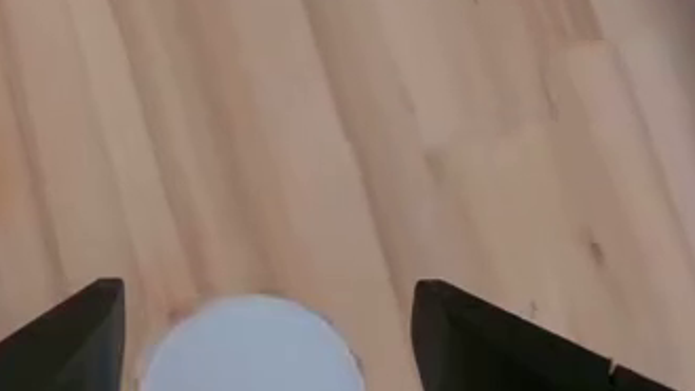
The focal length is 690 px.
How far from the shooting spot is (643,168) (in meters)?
0.237

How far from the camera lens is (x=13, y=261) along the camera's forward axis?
0.180 m

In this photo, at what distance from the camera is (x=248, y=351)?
0.431 ft

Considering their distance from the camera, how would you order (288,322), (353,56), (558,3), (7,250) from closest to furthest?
(288,322)
(7,250)
(353,56)
(558,3)

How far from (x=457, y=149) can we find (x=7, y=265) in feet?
0.456

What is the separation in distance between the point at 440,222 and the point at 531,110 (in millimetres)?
47

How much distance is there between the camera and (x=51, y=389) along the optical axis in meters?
0.066

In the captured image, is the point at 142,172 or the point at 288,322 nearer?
the point at 288,322

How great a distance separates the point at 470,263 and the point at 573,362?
136 millimetres

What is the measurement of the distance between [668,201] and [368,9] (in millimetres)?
112

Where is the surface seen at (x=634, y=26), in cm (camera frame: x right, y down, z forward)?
(9.1, -5.5, 24.3)

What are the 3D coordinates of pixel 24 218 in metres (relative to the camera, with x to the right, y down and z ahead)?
(-0.092, 0.007, 0.183)

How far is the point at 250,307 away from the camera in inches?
5.24

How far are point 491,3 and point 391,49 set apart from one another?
1.46 inches

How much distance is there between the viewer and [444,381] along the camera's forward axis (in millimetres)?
99

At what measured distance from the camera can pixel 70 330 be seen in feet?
0.261

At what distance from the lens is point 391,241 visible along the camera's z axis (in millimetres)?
212

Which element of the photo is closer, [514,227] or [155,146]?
[155,146]

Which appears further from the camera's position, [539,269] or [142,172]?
[539,269]

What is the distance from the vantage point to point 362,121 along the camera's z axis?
0.213 metres

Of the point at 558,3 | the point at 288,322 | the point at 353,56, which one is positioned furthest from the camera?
the point at 558,3

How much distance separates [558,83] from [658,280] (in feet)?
0.224

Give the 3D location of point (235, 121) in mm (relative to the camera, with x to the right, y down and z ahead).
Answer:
(-34, -22, 203)
